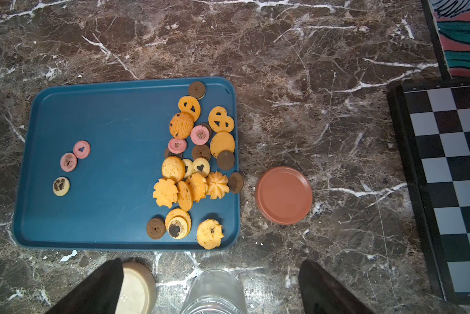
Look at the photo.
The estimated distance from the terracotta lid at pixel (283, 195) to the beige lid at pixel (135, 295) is 0.258m.
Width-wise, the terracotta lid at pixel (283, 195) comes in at 0.084m.
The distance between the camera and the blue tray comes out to 0.310m.
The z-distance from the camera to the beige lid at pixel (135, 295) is 0.278m.
